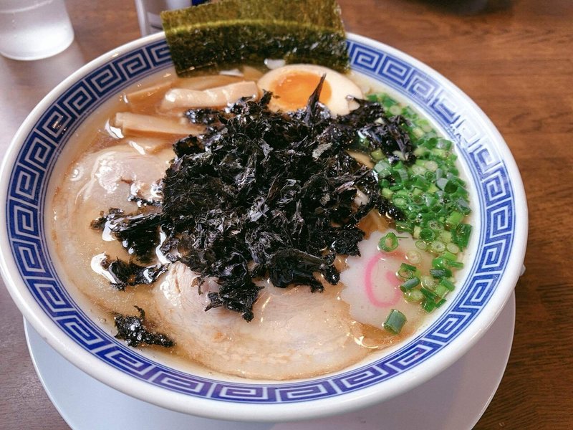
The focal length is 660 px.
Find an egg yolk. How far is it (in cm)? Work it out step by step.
Position in the image: (299, 89)
Opposite edges: (271, 90), (329, 86)
Size in pixels = √((329 − 271)² + (90 − 86)²) = 58 px
Physical size ≈ 2.9 cm
Distance from the camera = focal length × physical size ÷ size in pixels = 660 × 2.9 ÷ 58 = 33.0 cm
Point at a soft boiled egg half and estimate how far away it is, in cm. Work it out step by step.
Position in the image: (304, 85)
Opposite edges: (257, 82), (362, 94)
Size in pixels = √((362 − 257)² + (94 − 82)²) = 106 px
Physical size ≈ 5.2 cm
Distance from the camera = focal length × physical size ÷ size in pixels = 660 × 5.2 ÷ 106 = 32.4 cm
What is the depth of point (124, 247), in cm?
25.3
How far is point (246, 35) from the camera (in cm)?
33.1
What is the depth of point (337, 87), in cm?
31.9
